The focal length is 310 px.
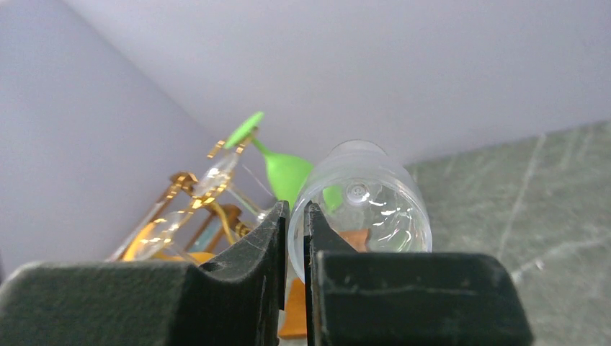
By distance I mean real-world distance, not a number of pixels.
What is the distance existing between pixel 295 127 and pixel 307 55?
0.216m

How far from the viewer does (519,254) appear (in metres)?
0.428

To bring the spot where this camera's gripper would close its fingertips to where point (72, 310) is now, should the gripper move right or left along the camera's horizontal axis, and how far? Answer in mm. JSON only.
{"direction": "left", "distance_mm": 18}

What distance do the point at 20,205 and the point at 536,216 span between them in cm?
96.3

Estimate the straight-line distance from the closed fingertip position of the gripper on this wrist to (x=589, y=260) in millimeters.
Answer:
415

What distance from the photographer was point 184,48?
0.743 m

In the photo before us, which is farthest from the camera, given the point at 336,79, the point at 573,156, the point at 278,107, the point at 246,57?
the point at 278,107

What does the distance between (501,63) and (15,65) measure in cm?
98.1

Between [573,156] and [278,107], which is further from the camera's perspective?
[278,107]

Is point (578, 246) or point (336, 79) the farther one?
point (336, 79)

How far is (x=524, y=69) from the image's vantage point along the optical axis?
18.77 inches

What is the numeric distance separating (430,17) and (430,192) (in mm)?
315

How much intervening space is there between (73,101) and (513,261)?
3.159ft

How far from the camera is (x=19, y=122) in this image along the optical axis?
0.678 m

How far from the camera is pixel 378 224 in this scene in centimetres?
13.9

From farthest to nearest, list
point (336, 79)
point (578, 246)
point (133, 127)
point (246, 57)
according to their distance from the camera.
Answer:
point (133, 127) → point (246, 57) → point (336, 79) → point (578, 246)

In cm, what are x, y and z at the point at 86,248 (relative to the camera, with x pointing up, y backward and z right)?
(-17.7, -71.5, -52.0)

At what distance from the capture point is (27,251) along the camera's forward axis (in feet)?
2.125

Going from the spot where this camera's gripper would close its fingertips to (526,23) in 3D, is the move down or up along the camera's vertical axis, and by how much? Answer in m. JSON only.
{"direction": "up", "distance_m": 0.225}

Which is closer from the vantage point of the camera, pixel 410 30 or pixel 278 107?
pixel 410 30

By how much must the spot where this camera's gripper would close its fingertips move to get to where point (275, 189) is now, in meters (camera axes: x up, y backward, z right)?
(-0.009, -0.321, -0.048)

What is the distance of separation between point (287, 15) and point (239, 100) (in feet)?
0.945

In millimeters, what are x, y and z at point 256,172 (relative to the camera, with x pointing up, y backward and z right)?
(-3, -1040, -183)

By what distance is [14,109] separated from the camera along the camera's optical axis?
0.677 meters

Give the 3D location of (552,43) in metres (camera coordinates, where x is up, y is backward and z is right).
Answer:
(0.180, -0.436, 0.341)

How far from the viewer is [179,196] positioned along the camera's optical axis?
0.834 meters

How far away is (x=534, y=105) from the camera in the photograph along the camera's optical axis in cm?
51.0
